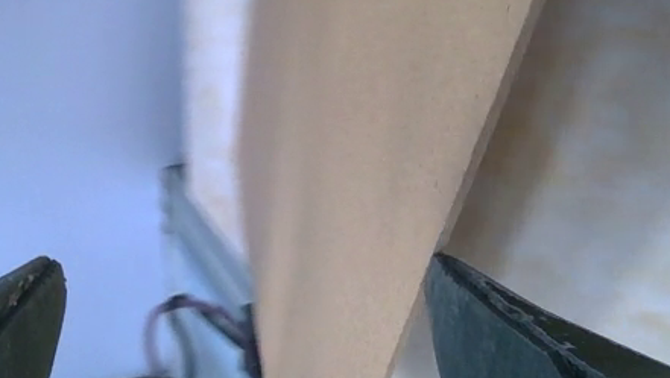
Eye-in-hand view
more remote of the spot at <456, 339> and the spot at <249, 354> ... the spot at <249, 354>
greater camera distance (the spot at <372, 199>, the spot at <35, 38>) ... the spot at <35, 38>
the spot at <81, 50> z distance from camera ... 55 cm
